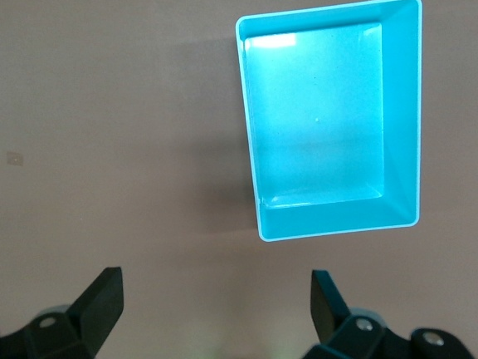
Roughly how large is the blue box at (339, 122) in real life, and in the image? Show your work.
True size ≈ 31.3 cm
Endpoints: (327, 7), (351, 231)
Apparent size = √((351 - 327)² + (231 - 7)²) = 225 px
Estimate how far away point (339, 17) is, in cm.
44.7
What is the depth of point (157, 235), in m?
0.595
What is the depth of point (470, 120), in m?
0.537
